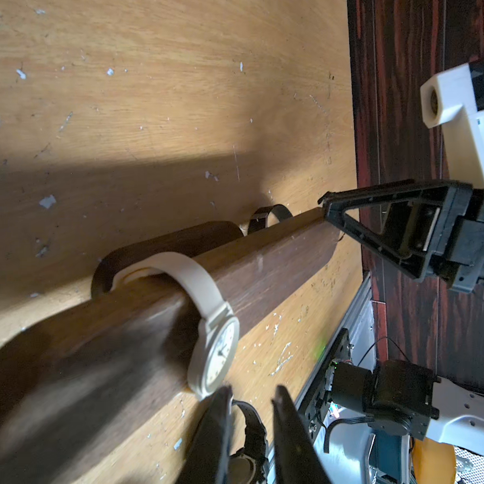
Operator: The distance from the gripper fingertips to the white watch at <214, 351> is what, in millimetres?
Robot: The white watch at <214, 351> is located 20 millimetres from the end effector's fingertips.
